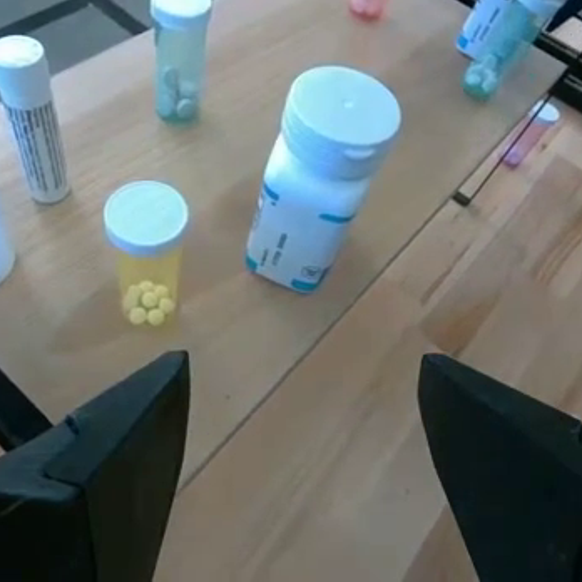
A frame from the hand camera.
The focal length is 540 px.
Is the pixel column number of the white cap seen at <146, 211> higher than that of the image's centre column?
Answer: No.
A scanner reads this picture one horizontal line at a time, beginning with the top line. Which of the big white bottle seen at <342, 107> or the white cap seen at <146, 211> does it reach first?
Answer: The big white bottle.
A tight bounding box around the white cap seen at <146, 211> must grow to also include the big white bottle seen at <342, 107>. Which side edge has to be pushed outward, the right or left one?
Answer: Right.
